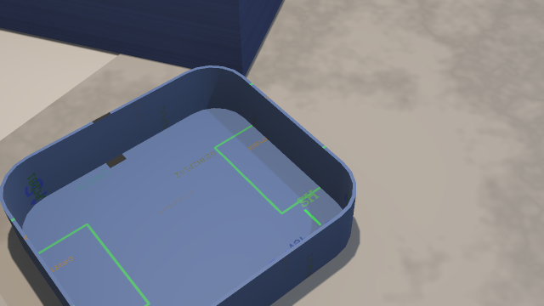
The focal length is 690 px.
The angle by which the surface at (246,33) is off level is 90°.
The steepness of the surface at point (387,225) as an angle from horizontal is 0°.
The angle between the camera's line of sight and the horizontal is 50°.
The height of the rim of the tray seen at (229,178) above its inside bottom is 3.3 cm.
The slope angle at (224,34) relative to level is 90°.
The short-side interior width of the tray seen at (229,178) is 12.8 cm.
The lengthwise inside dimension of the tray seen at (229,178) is 14.3 cm.
